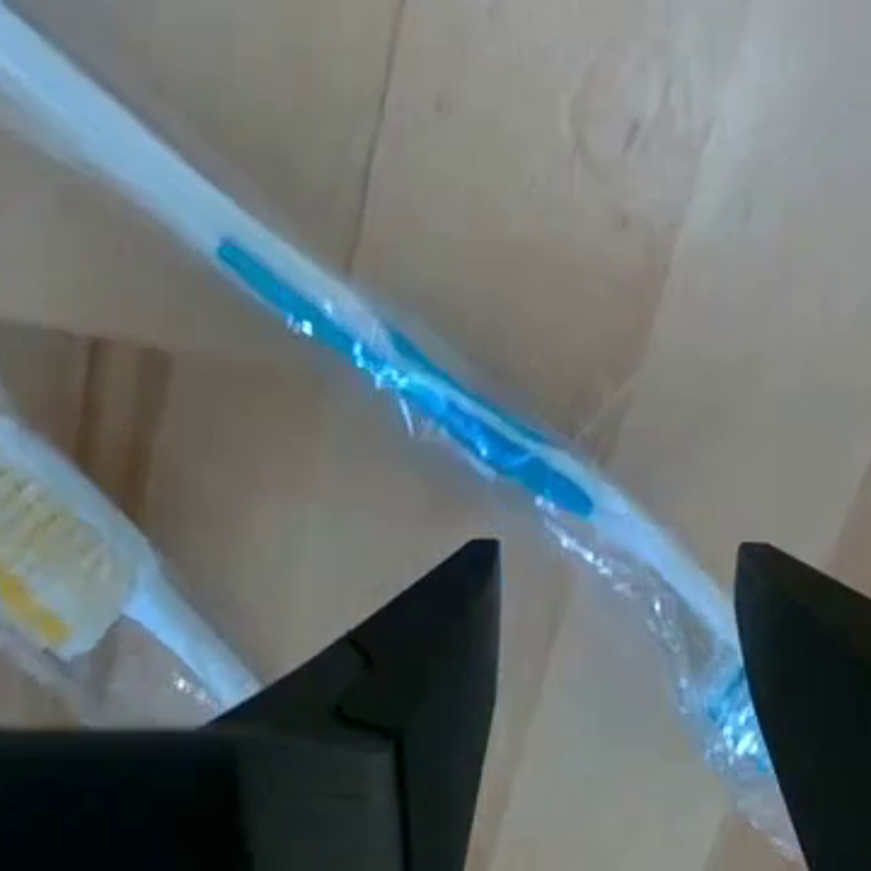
which direction should the robot hand go, and how much, to face the whitish toothbrush located at 15,518 straight on
I need it in inches.
=> left: 3.0, up: 0.5
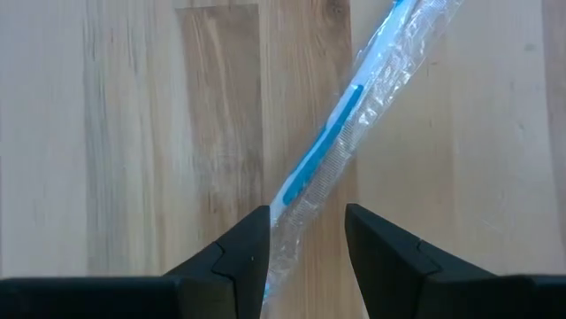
which direction should the robot hand go, and how much, to face the plastic wrapper straight on
I need it in inches.
=> right: 1.6, up: 2.2
